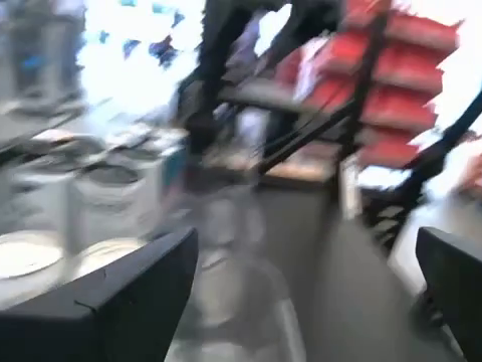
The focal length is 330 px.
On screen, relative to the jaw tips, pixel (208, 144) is higher.
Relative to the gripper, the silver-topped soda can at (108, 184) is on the left.
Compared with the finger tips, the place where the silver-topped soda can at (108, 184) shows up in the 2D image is higher.
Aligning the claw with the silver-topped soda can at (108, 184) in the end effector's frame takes 0.17 meters to the left and 0.04 meters down.
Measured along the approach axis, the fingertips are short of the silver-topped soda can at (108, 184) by 0.18 meters.
